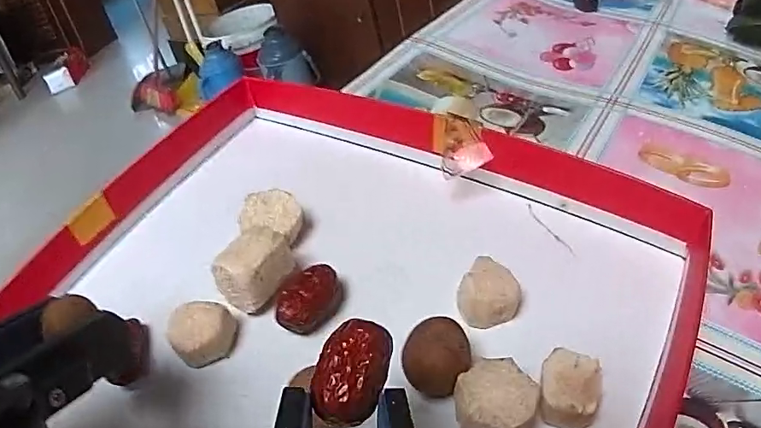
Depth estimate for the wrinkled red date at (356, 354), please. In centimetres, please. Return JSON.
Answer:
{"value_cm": 12}
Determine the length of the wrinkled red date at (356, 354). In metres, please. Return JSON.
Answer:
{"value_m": 0.03}
